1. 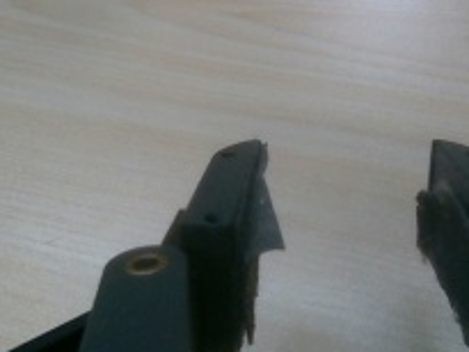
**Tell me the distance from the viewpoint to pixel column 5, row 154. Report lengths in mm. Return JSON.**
{"value_mm": 187}

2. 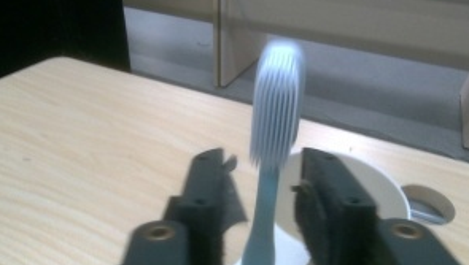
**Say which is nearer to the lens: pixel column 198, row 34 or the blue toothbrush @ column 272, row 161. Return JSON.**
{"value": "blue toothbrush @ column 272, row 161"}

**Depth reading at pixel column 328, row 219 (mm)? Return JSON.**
{"value_mm": 77}

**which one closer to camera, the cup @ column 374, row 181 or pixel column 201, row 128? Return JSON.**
{"value": "cup @ column 374, row 181"}

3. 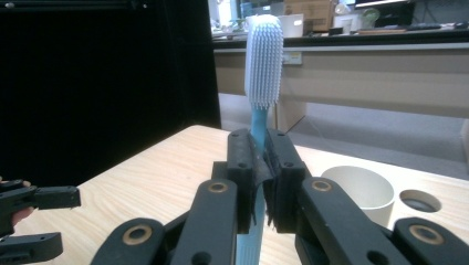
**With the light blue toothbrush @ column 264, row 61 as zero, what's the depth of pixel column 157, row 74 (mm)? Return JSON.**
{"value_mm": 1407}

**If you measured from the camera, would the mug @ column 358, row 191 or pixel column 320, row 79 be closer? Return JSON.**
{"value": "mug @ column 358, row 191"}

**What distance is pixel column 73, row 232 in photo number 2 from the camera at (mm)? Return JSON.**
{"value_mm": 267}

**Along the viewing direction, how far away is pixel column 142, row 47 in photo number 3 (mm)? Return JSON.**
{"value_mm": 1389}

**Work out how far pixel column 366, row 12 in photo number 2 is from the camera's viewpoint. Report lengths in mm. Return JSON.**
{"value_mm": 1385}

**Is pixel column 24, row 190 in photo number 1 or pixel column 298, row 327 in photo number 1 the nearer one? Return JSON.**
{"value": "pixel column 298, row 327 in photo number 1"}

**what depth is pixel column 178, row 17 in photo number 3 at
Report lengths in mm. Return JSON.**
{"value_mm": 1394}

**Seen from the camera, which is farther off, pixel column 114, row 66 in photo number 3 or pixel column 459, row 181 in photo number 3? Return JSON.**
{"value": "pixel column 114, row 66 in photo number 3"}

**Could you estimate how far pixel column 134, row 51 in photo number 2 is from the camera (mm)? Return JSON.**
{"value_mm": 2369}

